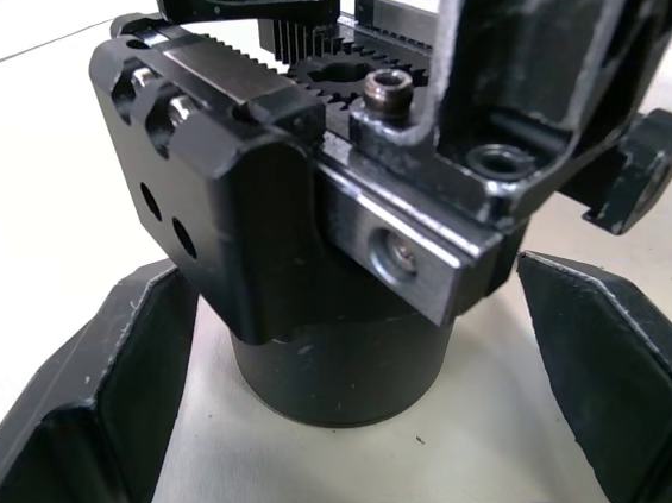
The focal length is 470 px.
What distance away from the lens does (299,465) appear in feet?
0.283

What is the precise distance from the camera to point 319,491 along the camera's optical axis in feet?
0.272

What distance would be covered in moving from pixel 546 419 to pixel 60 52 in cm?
25.1

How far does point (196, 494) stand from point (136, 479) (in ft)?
0.073

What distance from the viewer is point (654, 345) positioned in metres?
0.062

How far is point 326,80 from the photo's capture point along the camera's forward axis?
0.065 m

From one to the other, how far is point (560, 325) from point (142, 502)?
7.3 cm

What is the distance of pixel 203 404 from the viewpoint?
0.094 metres

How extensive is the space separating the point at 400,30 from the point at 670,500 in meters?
0.077

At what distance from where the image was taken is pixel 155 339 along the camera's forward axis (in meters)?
0.070

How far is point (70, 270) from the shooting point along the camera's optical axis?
0.117 meters

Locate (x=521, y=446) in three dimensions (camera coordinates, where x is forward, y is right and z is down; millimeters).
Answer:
(88, 35, 37)

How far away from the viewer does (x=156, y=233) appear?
0.197 feet

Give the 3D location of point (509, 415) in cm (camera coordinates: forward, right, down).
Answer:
(9.2, 3.4, 3.2)

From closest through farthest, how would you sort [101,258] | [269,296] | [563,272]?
1. [269,296]
2. [563,272]
3. [101,258]

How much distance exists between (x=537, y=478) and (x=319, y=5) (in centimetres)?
9.0

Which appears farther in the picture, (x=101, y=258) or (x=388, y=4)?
(x=101, y=258)

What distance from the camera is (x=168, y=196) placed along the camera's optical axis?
0.056 metres

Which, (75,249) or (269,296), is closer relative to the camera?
(269,296)

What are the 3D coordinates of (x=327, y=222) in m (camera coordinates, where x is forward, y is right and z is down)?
(0.053, -0.001, -0.003)

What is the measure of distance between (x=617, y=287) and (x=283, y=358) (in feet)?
0.177

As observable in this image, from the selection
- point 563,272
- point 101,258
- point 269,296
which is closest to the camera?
point 269,296

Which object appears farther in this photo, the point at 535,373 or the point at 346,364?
the point at 535,373
